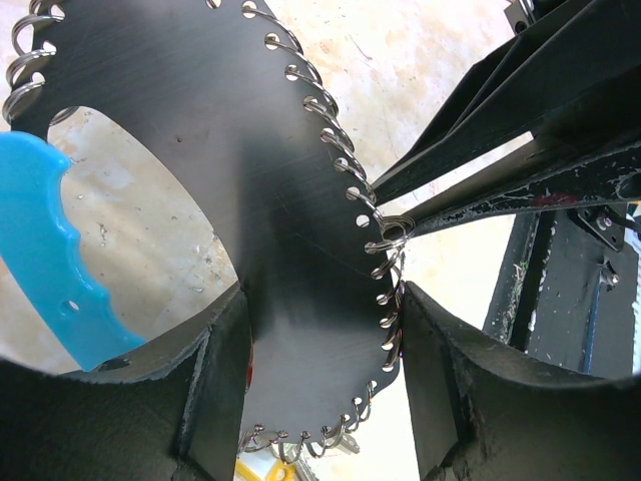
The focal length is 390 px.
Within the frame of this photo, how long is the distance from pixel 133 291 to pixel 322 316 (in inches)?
4.17

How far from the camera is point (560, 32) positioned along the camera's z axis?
9.7 cm

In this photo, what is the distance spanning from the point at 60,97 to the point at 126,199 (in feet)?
0.30

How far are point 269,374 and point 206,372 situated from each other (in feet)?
0.19

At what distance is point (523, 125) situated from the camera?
11.0cm

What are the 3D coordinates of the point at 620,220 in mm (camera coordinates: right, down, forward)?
(296, -20, 388)

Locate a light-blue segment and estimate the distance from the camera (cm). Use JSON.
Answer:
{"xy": [40, 241], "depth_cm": 12.4}

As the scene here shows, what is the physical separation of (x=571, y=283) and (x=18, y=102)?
384 mm

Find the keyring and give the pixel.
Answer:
(398, 222)

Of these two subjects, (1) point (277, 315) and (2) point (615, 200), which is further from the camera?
(1) point (277, 315)

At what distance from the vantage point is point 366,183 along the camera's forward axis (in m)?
0.12

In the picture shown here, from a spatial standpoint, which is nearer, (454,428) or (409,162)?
(454,428)

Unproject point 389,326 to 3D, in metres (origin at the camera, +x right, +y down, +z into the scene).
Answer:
(0.021, 0.029, 0.131)

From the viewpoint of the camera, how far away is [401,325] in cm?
13.6

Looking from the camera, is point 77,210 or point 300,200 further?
point 77,210

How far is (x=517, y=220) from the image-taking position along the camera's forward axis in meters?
0.35

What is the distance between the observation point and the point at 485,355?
3.13 inches

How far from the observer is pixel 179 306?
194mm

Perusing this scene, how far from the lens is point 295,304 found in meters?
0.13
